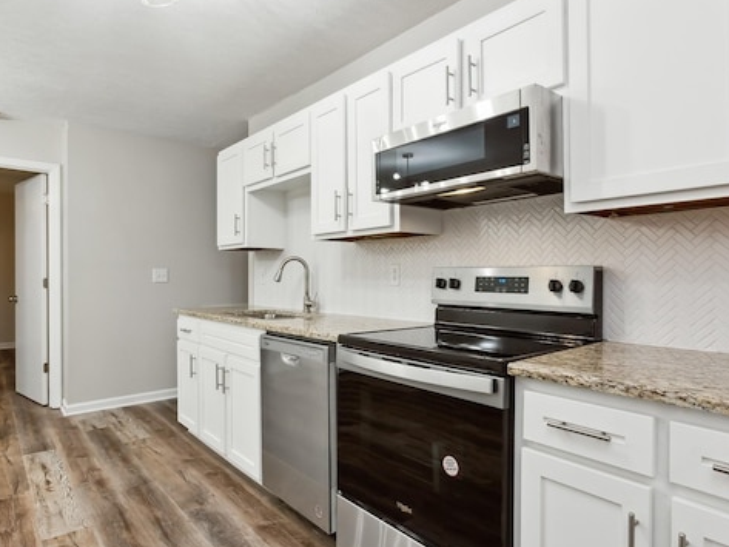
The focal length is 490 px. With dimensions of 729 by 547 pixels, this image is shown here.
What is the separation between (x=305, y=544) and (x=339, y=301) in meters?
1.38

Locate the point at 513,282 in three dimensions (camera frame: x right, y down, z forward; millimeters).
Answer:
(606, 38, 1952)

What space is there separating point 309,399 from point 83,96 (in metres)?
2.84

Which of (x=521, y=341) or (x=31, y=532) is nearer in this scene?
(x=521, y=341)

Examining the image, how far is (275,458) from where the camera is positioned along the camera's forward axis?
7.73 ft

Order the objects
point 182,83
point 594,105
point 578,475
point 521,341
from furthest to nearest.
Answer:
point 182,83
point 521,341
point 594,105
point 578,475

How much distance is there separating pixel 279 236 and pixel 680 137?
2.66 meters

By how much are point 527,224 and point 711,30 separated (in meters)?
0.90

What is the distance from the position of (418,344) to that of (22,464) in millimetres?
2751

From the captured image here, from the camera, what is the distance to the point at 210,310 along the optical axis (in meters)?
3.38

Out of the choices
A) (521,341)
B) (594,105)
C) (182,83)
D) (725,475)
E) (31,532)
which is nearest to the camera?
(725,475)

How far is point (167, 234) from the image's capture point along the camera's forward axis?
4.56 m

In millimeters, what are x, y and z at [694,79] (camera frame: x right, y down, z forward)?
(877, -515, 1279)

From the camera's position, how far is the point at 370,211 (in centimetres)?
232

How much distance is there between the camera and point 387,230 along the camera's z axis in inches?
88.7

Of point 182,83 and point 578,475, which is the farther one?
point 182,83

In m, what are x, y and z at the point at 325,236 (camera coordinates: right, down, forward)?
(-0.20, -0.20, 2.61)

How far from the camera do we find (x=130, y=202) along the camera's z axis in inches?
171

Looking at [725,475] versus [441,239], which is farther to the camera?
[441,239]

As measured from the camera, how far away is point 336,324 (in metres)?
2.38

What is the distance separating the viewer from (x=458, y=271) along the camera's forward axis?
2181 mm

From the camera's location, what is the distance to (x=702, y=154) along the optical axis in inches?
50.0

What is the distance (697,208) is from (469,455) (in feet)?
3.46
